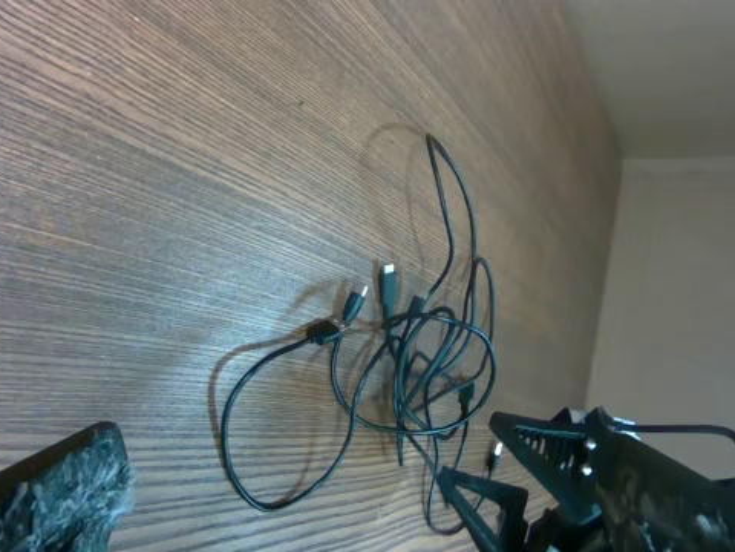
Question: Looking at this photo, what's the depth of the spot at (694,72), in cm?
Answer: approximately 67.4 cm

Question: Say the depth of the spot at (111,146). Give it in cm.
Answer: approximately 20.3 cm

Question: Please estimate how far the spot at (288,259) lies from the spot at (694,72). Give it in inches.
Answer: approximately 26.9 in

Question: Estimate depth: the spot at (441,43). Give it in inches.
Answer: approximately 15.5 in

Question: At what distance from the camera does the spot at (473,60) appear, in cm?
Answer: approximately 43.7 cm

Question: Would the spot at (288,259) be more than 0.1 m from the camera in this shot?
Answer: yes

